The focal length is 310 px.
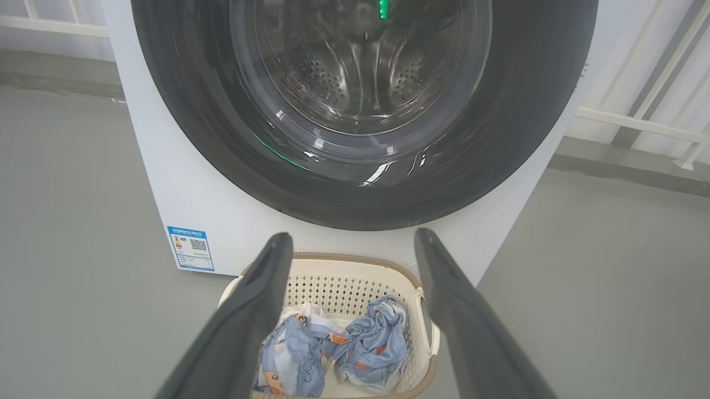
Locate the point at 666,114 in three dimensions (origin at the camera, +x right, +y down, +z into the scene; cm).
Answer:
(129.4, -35.0, 119.6)

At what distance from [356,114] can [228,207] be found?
249 millimetres

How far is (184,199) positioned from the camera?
0.49 m

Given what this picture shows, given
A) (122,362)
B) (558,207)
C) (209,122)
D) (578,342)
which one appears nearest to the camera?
(209,122)

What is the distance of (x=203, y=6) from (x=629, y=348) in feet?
3.02

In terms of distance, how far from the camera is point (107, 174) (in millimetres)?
816

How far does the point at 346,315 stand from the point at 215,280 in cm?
26.1

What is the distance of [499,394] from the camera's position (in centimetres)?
6.2

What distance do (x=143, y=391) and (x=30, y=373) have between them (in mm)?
170

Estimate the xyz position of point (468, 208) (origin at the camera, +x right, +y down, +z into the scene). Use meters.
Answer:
(0.178, 0.014, 0.486)

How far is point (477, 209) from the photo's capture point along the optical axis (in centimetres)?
48.7

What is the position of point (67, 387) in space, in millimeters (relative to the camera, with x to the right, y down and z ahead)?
(-409, 268, 439)

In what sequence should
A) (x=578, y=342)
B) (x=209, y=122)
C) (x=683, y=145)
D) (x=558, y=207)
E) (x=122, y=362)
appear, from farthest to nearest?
1. (x=683, y=145)
2. (x=558, y=207)
3. (x=578, y=342)
4. (x=122, y=362)
5. (x=209, y=122)

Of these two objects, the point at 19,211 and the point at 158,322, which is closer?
the point at 158,322

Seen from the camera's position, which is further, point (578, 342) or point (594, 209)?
point (594, 209)

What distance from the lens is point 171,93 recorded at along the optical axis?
360mm

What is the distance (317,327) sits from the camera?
48.5 centimetres

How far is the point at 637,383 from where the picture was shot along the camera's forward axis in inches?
21.70

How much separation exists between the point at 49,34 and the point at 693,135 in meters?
2.59

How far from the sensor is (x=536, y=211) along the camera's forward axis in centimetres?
94.4

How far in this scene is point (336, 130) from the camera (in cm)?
44.8

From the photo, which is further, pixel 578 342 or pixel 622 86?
pixel 622 86

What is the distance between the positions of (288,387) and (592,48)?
0.57m
